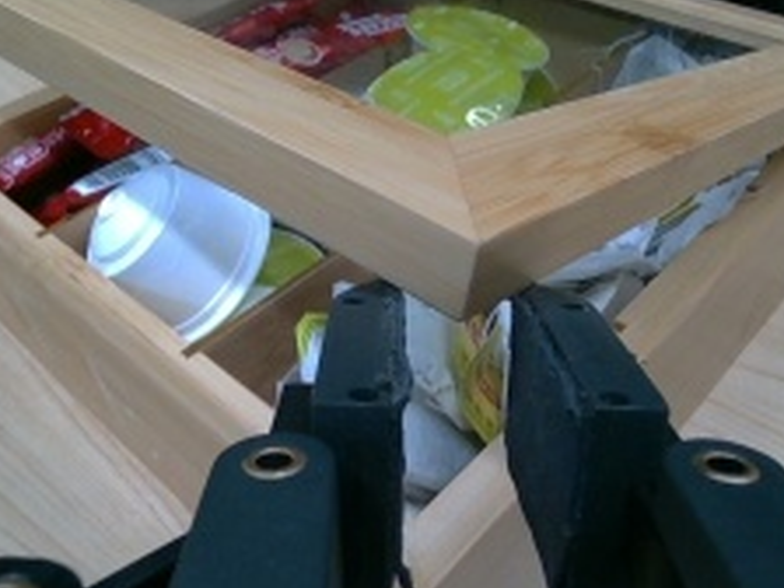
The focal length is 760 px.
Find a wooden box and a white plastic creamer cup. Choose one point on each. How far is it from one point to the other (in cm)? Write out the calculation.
Wooden box: at (453, 211), depth: about 9.1 cm
White plastic creamer cup: at (176, 243), depth: about 19.3 cm
Gap across the image: about 6.2 cm
Depth gap = 19.3 - 9.1 = 10.2 cm
Distance = sqrt(gap across the image^2 + depth gap^2) = sqrt(6.2^2 + 10.2^2) = 11.9 cm
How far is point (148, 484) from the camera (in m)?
0.238
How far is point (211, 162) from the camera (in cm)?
12.4
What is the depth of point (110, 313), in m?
0.185
